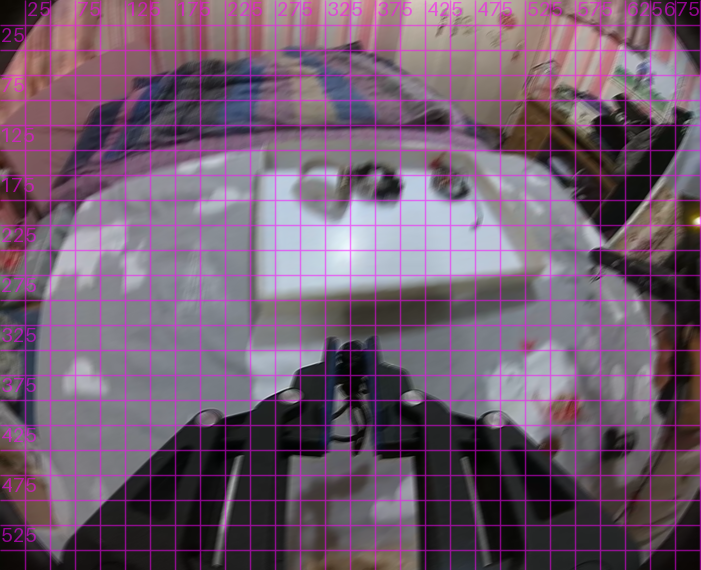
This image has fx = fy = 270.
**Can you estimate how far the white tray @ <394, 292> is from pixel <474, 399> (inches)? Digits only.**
4.9

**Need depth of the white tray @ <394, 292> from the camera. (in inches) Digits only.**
9.2

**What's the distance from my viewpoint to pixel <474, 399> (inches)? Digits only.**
8.2

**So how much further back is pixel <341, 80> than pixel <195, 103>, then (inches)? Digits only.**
9.6

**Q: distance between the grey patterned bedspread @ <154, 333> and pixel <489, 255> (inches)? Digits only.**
15.0

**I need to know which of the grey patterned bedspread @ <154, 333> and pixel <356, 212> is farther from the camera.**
pixel <356, 212>

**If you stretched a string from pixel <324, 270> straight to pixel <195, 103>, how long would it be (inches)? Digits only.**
52.2

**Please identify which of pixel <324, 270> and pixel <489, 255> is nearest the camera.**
pixel <324, 270>

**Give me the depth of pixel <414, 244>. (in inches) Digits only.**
11.7

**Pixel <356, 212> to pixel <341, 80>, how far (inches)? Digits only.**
53.4

